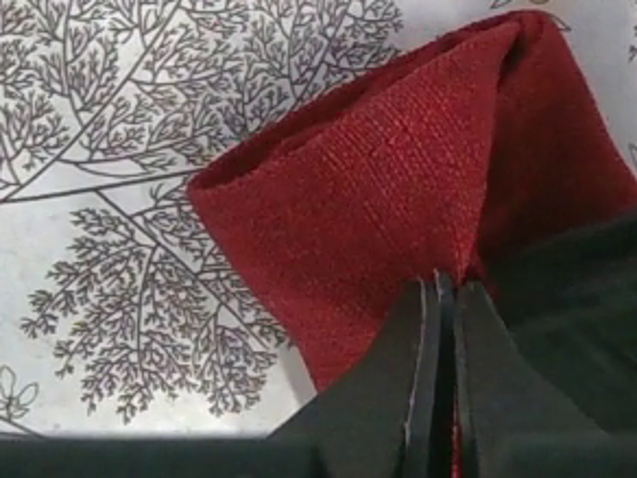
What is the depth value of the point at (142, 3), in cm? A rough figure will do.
About 18 centimetres from the camera.

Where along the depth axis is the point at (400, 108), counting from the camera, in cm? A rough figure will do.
It's roughly 15 centimetres from the lens.

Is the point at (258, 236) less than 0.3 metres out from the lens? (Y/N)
Y

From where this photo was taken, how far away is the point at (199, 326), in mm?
Depth: 187 millimetres.

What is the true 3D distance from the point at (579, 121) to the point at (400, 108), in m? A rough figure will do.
0.05 metres

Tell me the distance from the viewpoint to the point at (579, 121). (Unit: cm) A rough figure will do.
18 centimetres or so.

